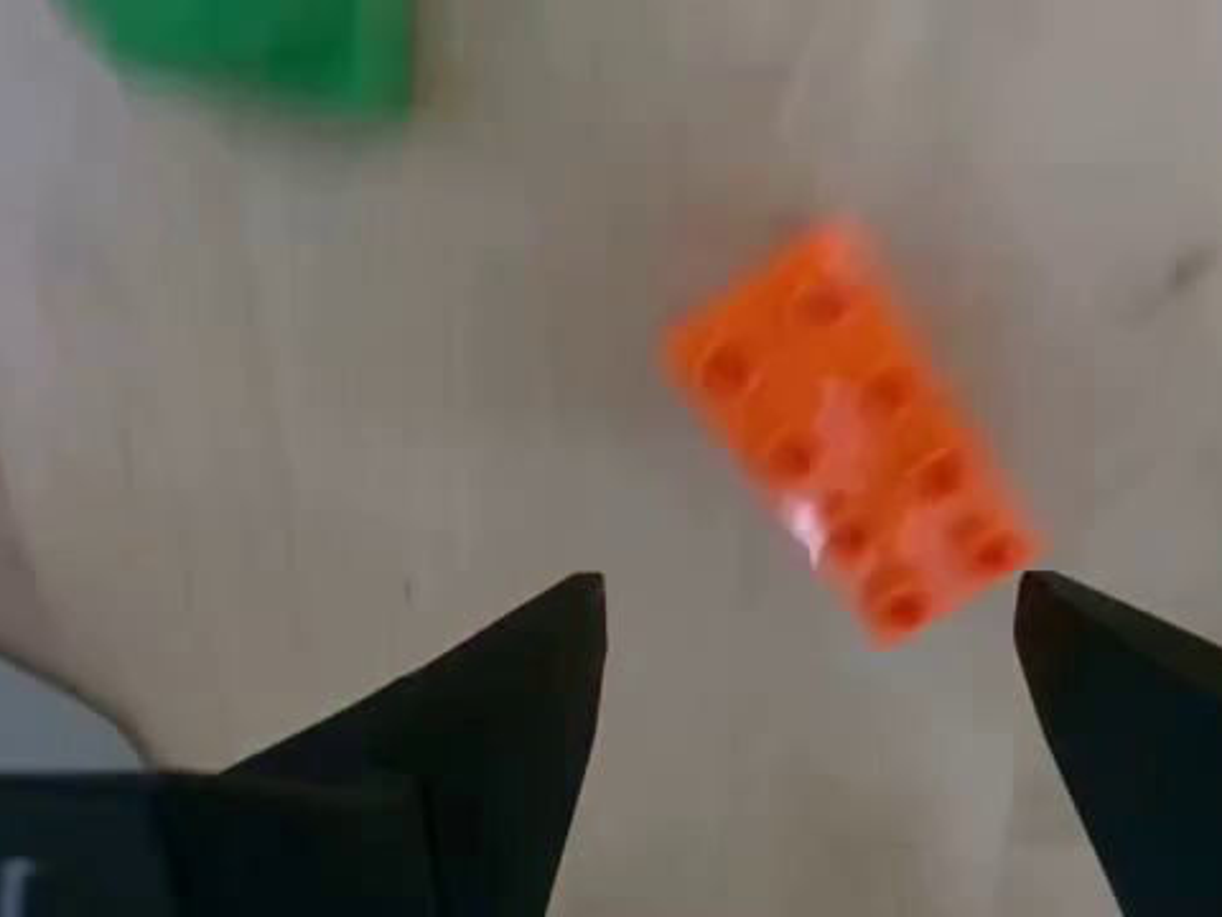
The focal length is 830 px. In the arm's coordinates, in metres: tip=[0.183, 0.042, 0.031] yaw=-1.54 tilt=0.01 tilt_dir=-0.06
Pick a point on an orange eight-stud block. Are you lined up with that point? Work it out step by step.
Orange eight-stud block: at (854, 436)
Spot straight below the gripper: (803, 551)
Offset right in the image ≈ 0.007 m
Offset up in the image ≈ 0.018 m
Image right, in the arm's axes = (cos(yaw), sin(yaw)) = (cos(-1.54), sin(-1.54)) = (0.031, -1.000)
Image up, in the arm's axes = (-sin(yaw), cos(yaw)) = (1.000, 0.031)
Move = offset right * image right + offset up * image up = 0.007 * (0.031, -1.000) + 0.018 * (1.000, 0.031) = (0.018, -0.006) m
Target = tip + move = (0.183, 0.042) + (0.018, -0.006) = (0.201, 0.036) m
Length of the move = sqrt(0.018^2 + (-0.006)^2) = 0.019 m
Lined up (within 0.02 m)? 0.019 < 0.02, so yes
